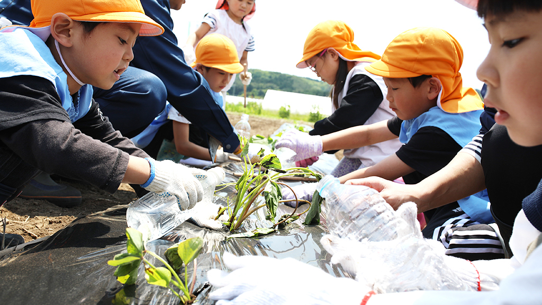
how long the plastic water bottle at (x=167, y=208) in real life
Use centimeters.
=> Around 21.7 centimeters long.
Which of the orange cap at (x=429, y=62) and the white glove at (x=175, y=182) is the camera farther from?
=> The orange cap, I'd say.
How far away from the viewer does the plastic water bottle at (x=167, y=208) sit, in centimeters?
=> Roughly 78.2 centimeters from the viewpoint.
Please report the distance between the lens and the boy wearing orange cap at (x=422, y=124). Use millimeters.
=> Approximately 941 millimeters.
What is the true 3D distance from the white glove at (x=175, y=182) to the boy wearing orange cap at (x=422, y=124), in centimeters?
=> 60.8 centimeters
